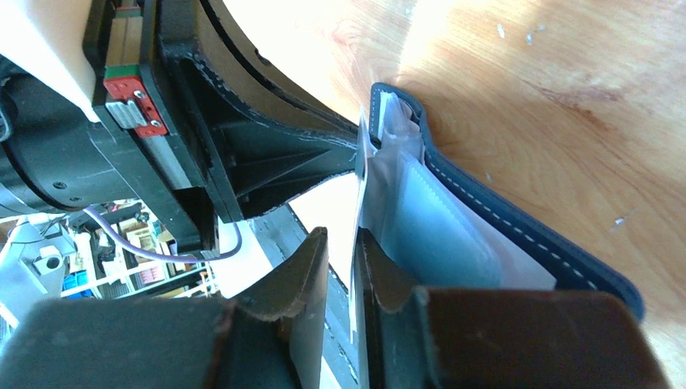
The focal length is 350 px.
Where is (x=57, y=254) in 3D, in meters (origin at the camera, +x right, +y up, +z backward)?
(-0.668, -0.145, -0.813)

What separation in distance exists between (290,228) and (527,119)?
26.2 cm

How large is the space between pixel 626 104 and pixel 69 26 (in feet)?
0.482

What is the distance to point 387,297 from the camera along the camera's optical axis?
7.4 centimetres

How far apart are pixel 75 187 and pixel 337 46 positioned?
5.92 inches

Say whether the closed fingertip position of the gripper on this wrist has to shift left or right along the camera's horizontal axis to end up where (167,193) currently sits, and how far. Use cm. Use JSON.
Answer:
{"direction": "left", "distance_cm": 5.2}

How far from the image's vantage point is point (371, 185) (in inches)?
5.71

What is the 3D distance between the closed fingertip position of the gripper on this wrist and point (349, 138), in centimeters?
4.7

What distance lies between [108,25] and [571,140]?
140 mm

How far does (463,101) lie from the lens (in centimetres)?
14.2

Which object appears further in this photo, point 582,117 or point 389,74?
point 389,74

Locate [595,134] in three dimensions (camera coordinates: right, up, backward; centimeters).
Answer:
(7.8, 1.8, -10.5)

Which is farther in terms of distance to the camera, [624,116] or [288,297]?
[624,116]

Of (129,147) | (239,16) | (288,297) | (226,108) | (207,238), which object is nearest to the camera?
(288,297)

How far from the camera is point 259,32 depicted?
292 millimetres

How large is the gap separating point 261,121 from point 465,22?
0.086 meters

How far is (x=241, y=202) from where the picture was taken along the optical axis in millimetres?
165

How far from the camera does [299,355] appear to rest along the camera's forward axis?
0.062m

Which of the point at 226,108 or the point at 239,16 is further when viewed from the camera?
the point at 239,16

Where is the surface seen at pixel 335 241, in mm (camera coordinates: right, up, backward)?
(-3, -39, -275)

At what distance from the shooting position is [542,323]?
0.105 ft

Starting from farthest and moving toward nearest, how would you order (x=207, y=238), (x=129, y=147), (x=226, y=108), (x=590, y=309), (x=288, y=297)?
(x=207, y=238) → (x=226, y=108) → (x=129, y=147) → (x=288, y=297) → (x=590, y=309)

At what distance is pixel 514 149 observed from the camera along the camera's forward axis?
12.9 centimetres

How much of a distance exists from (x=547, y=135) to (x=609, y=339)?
103 millimetres

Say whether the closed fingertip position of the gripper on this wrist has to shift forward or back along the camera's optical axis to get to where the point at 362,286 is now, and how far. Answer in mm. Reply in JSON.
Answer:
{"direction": "back", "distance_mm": 66}

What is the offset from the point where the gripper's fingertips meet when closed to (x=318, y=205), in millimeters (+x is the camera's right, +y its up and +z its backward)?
(-11, 8, -133)

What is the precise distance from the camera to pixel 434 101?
6.08 inches
